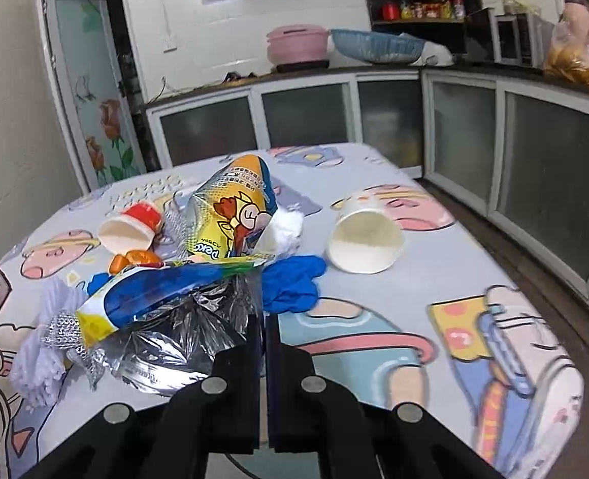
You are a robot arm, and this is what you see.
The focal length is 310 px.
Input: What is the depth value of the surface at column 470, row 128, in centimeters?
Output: 117 cm
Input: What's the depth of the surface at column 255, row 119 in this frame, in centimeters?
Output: 135 cm
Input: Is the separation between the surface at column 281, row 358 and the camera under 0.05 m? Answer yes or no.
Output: no
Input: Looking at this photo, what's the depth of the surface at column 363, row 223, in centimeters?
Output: 30 cm
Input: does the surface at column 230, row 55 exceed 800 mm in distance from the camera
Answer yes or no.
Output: yes
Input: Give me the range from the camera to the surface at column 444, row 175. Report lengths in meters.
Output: 1.49 m
